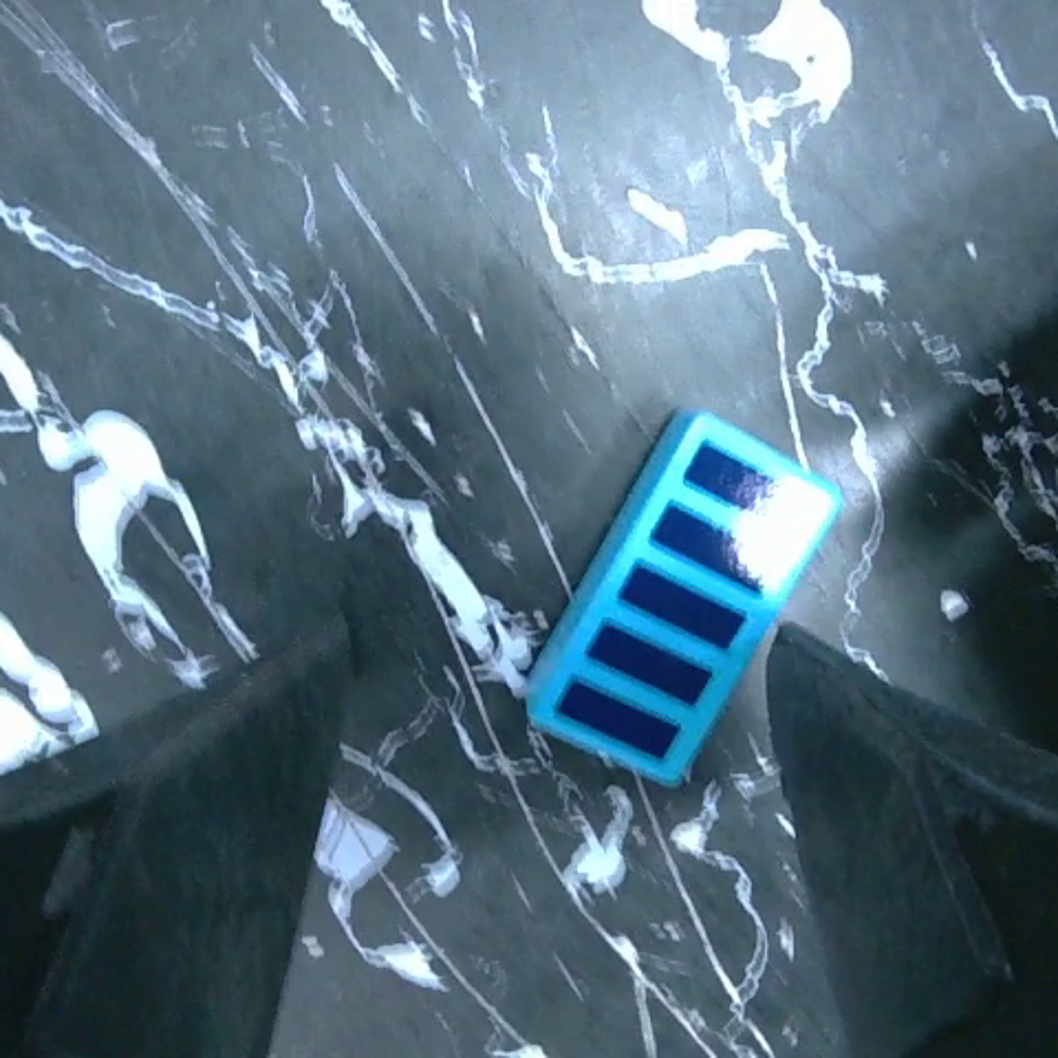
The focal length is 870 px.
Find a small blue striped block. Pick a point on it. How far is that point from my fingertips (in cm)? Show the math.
Where the fingertips would meet: at (553, 645), depth: about 14.9 cm
Small blue striped block: at (724, 519), depth: about 14.1 cm
Forward = object depth - fingertip depth = 14.1 - 14.9 = -0.8 cm
Right of the fingertips: about 2.8 cm
Down from the fingertips: about -2.1 cm
Total distance = sqrt(forward^2 + right^2 + down^2) = sqrt((-0.8)^2 + 2.8^2 + (-2.1)^2) = 3.6 cm
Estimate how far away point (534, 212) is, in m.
0.139
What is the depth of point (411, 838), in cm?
16.0
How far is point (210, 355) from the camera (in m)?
0.139
